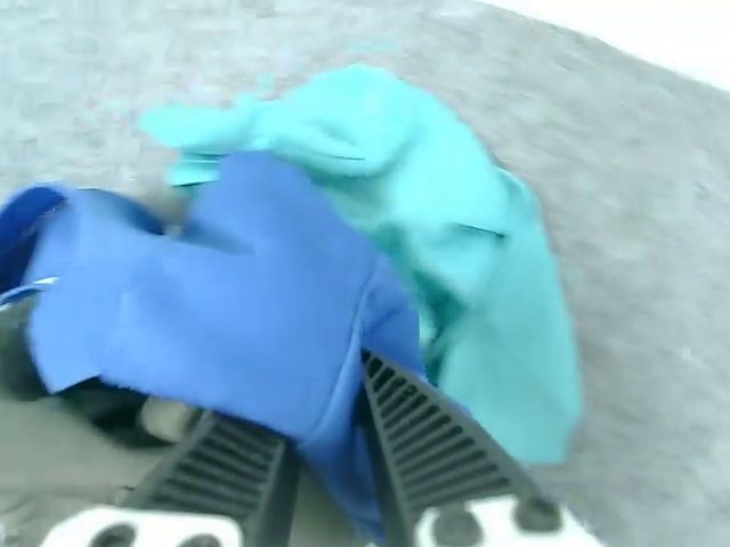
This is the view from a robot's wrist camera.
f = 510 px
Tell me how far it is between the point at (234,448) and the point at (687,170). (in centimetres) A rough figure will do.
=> 29
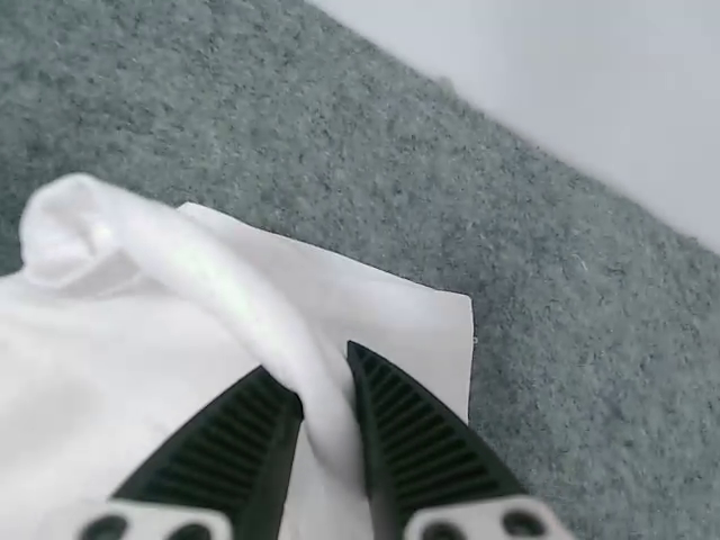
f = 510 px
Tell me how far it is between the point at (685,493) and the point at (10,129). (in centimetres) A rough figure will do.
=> 27
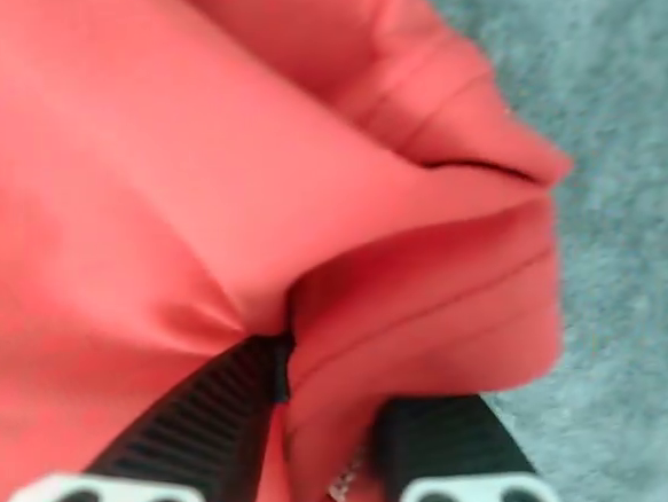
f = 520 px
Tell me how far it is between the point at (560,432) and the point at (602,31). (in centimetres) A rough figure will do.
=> 9
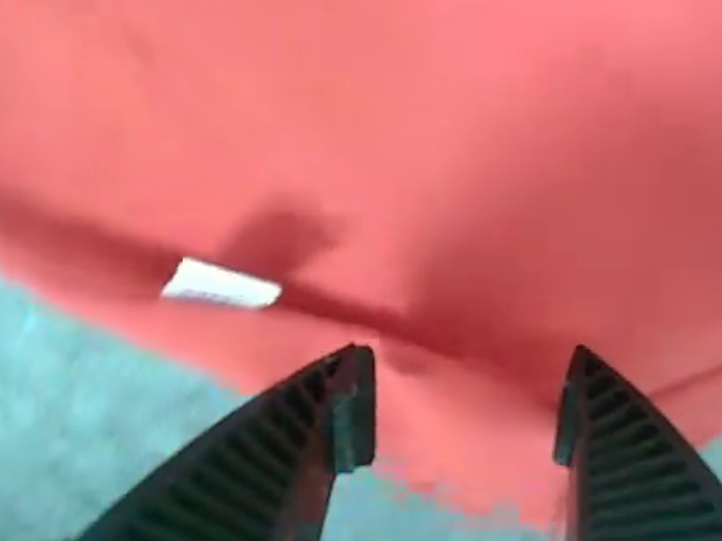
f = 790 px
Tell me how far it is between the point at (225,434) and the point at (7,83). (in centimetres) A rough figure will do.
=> 9
